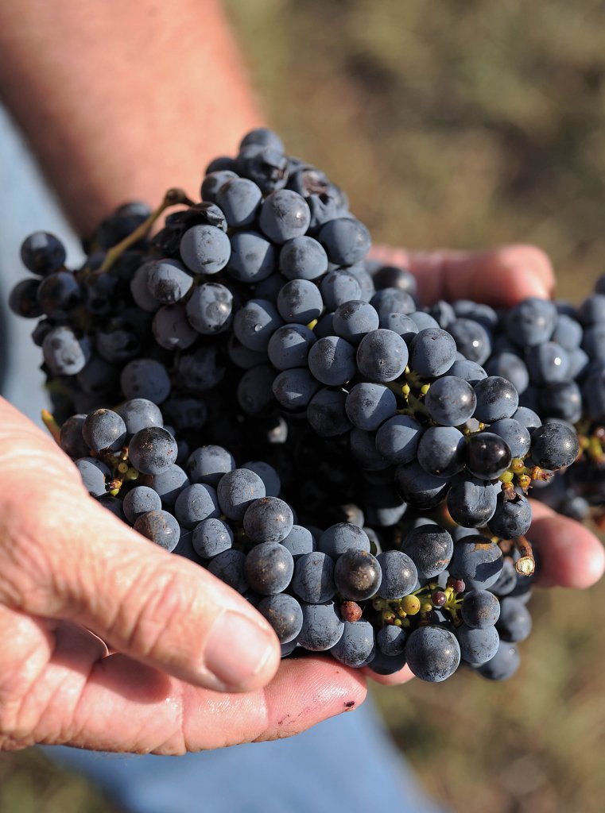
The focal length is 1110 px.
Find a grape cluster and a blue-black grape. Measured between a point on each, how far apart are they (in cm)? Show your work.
Grape cluster: at (304, 557), depth ~ 26.3 cm
Blue-black grape: at (432, 653), depth ~ 26.1 cm
Offset in the image plane ~ 3.8 cm
Depth offset = 26.3 - 26.1 = 0.2 cm
Straight-line distance = sqrt(offset in the image plane**2 + depth offset**2) = sqrt(3.8**2 + 0.2**2) = 3.8 cm
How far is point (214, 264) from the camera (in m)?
0.271
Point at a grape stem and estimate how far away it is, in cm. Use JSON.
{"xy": [143, 228], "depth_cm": 30.3}
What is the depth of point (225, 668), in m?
0.246
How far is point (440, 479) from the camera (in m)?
0.258
